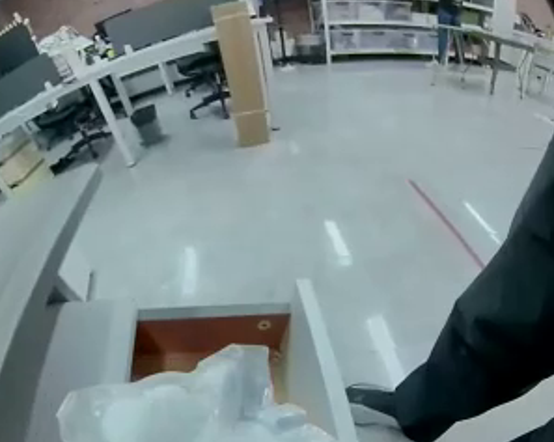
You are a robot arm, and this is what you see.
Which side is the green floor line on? The right, but it's red.
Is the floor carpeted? No, the floor is smooth and shiny.
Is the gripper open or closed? No gripper can be seen in this photo, so I can't tell.
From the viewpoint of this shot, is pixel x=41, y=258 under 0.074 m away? No.
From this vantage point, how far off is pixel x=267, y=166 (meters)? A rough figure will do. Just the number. 1.7
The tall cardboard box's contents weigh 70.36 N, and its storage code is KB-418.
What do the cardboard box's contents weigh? 70.36 N
